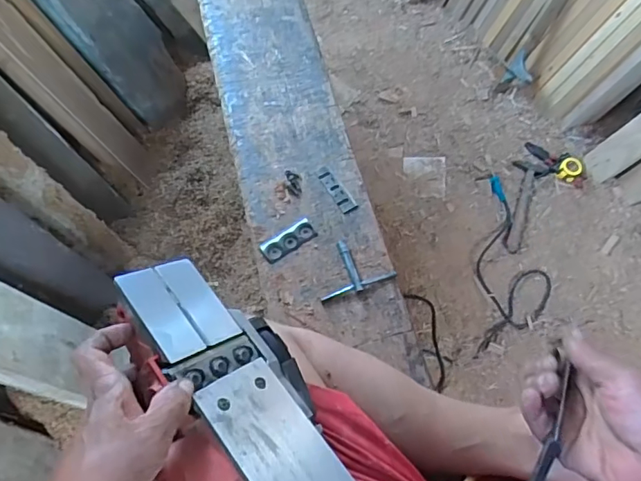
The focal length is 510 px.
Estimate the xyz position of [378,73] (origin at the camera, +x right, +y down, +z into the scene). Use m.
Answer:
(0.180, -0.517, 1.574)

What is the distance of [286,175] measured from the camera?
74.3 cm

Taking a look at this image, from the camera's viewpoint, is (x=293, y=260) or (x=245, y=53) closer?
(x=293, y=260)

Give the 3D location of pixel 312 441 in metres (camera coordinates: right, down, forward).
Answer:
(-0.006, 0.160, 0.405)

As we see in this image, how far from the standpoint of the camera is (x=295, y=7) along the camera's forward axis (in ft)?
2.93

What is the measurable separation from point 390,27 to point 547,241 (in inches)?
33.44

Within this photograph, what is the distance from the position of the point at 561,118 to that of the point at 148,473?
1459 mm

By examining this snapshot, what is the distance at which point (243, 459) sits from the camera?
36.7 cm

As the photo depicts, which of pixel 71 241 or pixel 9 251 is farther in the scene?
pixel 71 241

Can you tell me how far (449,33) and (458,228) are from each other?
0.68 meters

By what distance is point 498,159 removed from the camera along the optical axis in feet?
4.68

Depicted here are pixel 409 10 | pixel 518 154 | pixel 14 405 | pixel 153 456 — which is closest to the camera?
pixel 153 456

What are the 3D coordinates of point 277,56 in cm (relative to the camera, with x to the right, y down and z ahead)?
(-7.2, -30.8, 84.8)

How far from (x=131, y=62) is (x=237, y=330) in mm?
1053

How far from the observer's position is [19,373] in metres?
0.76

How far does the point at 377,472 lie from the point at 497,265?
945mm

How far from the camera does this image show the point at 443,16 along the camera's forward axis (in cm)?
163.2

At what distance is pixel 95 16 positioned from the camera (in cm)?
114.7

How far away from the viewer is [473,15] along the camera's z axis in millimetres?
1590

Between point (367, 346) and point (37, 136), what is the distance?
0.83 meters

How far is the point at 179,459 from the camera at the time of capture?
14.36 inches

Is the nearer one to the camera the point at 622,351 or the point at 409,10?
the point at 622,351

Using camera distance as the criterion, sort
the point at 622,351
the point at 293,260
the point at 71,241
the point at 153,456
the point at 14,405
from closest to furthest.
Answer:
the point at 153,456
the point at 293,260
the point at 14,405
the point at 71,241
the point at 622,351
